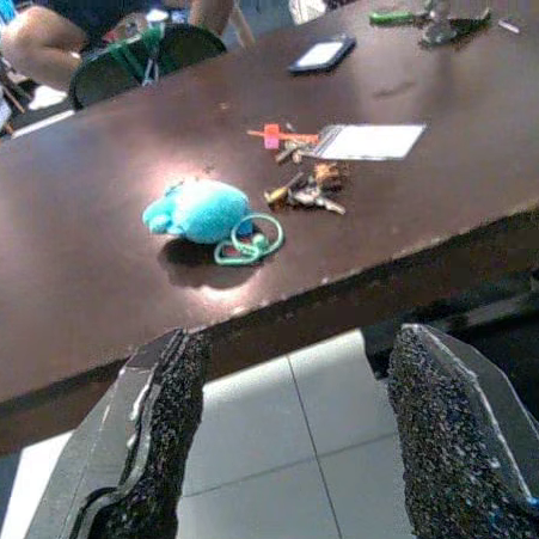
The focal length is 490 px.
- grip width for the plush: 52 mm.
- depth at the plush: 383 mm.
